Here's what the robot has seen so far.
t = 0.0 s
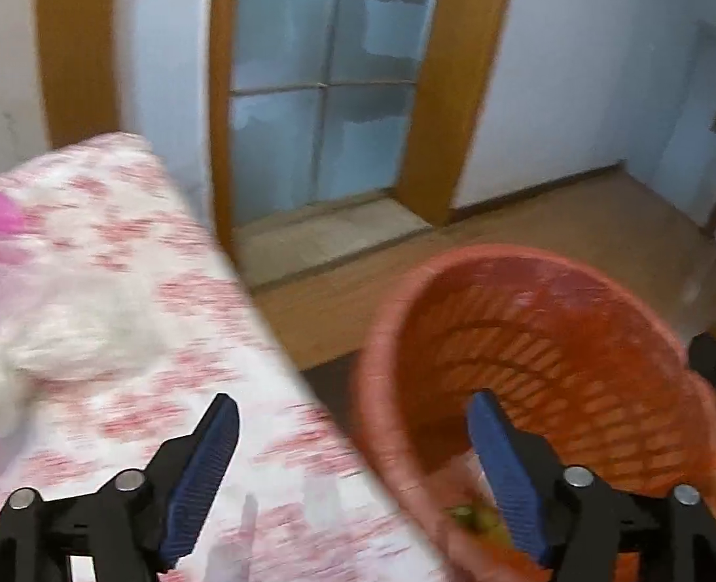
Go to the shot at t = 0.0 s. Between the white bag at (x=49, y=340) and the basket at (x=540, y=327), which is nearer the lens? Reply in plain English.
I'd say the white bag.
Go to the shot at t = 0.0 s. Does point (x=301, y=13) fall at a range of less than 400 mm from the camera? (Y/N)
N
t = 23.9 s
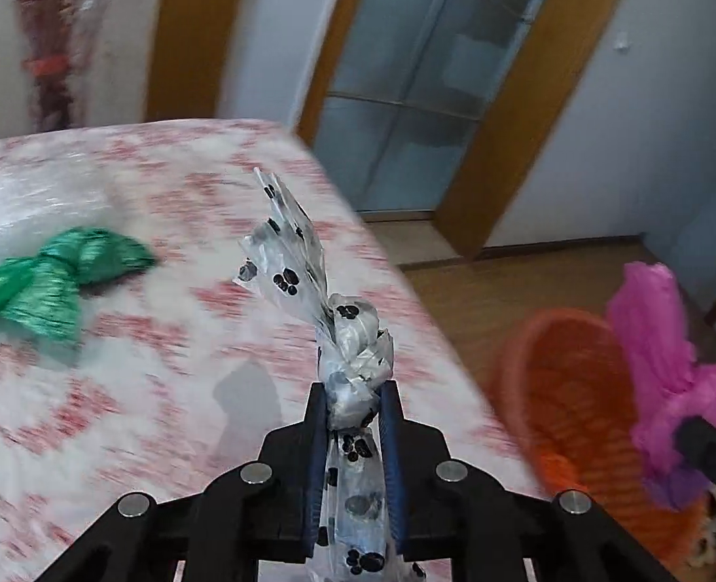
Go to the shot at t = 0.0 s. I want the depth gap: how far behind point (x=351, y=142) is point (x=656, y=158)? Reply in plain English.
By about 1885 mm.
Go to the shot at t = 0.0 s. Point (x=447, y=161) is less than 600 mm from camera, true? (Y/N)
N
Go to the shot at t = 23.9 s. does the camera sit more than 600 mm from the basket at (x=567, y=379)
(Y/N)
N
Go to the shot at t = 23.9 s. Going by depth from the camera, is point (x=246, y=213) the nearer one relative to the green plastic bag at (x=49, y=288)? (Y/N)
N
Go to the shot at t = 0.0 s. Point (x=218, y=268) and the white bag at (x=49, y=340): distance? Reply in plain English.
The distance is about 116 mm.
